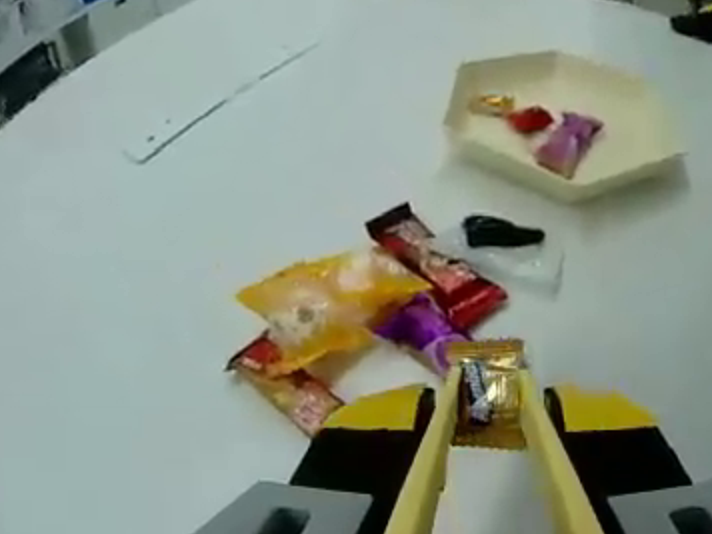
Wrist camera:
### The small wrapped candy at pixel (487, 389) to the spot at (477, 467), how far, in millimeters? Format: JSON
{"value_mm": 78}

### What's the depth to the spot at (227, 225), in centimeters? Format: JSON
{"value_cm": 32.1}

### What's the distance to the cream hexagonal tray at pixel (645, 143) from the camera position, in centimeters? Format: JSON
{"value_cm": 29.0}

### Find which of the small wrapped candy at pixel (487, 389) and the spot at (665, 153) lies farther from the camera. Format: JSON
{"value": "spot at (665, 153)"}

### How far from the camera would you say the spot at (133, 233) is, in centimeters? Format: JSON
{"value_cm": 33.7}

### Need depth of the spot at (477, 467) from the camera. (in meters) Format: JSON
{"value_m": 0.183}

